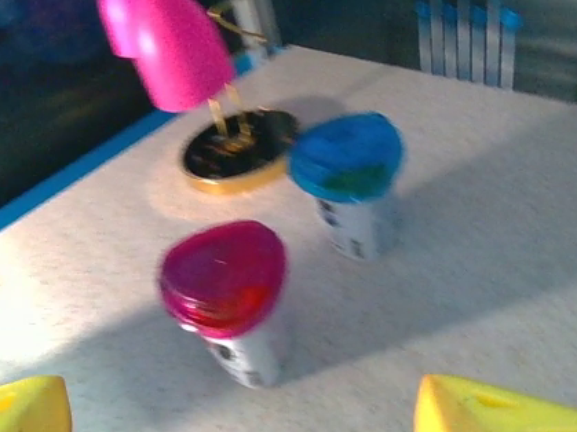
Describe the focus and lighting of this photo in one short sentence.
The photo is soft and slightly blurry, with bright light and broad shadows across the tabletop.
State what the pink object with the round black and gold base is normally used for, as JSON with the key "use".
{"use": "lighting up a desk or table"}
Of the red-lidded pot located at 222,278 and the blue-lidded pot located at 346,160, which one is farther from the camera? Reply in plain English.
My answer is the blue-lidded pot.
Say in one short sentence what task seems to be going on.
The open gripper seems to be approaching small lidded containers on a table, perhaps to pick one up.
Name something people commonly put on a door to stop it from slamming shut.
A doorstop or a soft-close door closer
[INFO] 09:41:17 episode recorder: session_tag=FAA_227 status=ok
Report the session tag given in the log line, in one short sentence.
The session tag is FAA_227.
